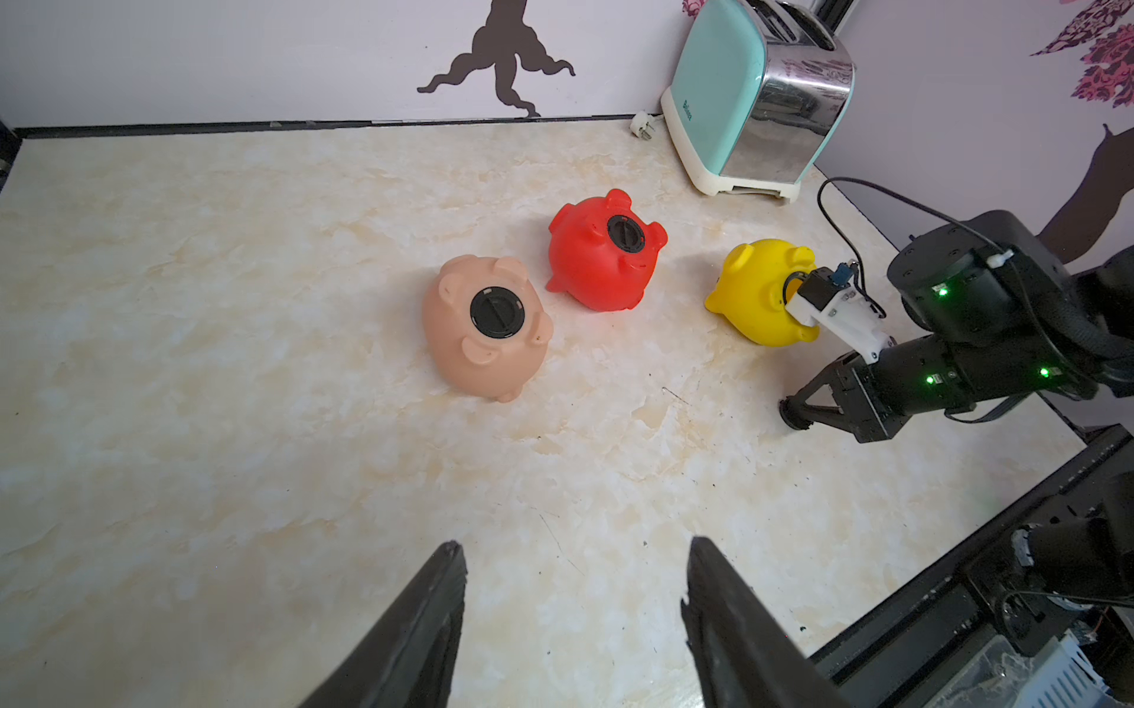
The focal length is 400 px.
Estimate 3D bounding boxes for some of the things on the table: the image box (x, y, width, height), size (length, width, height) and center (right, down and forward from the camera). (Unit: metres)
1. pink piggy bank: [422, 255, 131, 147], [0.100, 0.089, 0.105], [-0.072, -0.007, 0.350] m
2. red piggy bank: [546, 189, 121, 122], [0.110, 0.092, 0.102], [0.032, -0.089, 0.424] m

